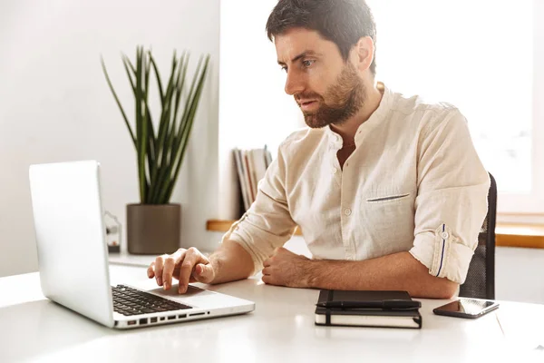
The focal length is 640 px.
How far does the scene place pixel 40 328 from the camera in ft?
3.68

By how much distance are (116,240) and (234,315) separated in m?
1.95

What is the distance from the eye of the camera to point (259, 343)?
1.01m

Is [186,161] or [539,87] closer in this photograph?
[539,87]

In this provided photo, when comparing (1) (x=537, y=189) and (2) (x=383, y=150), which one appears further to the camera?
(1) (x=537, y=189)

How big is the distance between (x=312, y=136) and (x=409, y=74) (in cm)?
106

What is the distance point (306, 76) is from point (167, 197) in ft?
4.16

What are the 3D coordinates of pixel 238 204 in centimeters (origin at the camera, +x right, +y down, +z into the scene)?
(-16, 11, 301)

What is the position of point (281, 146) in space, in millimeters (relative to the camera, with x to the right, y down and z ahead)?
(29, -107, 1970)

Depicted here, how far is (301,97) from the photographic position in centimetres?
181

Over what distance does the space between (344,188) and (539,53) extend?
127cm

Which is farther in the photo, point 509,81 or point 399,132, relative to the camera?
point 509,81

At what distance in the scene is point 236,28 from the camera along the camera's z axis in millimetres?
2984

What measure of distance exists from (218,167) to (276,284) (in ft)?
4.47

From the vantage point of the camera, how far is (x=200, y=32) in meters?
2.96

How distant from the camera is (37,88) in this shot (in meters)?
3.46

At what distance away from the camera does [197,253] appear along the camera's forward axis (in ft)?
5.15

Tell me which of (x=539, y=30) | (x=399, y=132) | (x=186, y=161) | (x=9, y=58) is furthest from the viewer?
(x=9, y=58)

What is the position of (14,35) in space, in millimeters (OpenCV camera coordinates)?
(-1416, -799, 3529)

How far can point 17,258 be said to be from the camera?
352 cm

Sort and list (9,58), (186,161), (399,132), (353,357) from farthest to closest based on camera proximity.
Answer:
1. (9,58)
2. (186,161)
3. (399,132)
4. (353,357)

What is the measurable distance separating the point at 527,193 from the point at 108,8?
2.18 metres

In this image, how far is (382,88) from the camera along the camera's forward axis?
1892mm
